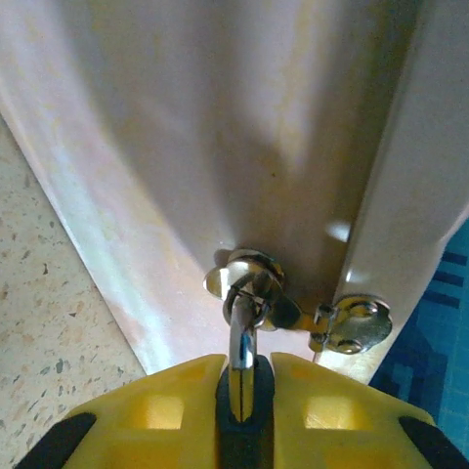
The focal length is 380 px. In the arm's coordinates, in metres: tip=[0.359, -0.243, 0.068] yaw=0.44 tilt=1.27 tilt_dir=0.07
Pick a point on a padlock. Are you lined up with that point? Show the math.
Padlock: at (240, 338)
Going straight down, the gripper lands at: (55, 310)
Offset right in the image ~ -0.005 m, ignoring height (the point only appears right of the landing spot because of the viewpoint)
Offset up in the image ~ 0.025 m, ignoring height (the point only appears below the landing spot because of the viewpoint)
Image right, in the arm's axes = (cos(yaw), sin(yaw)) = (cos(0.44), sin(0.44)) = (0.905, 0.426)
Image up, in the arm's axes = (-sin(yaw), cos(yaw)) = (-0.426, 0.905)
Move = offset right * image right + offset up * image up = -0.005 * (0.905, 0.426) + 0.025 * (-0.426, 0.905) = (-0.015, 0.020) m
Target = tip + move = (0.359, -0.243) + (-0.015, 0.020) = (0.344, -0.223) m
Length of the move = sqrt((-0.015)**2 + 0.020**2) = 0.025 m
Lined up (within 0.02 m)? 0.025 >= 0.02, so no
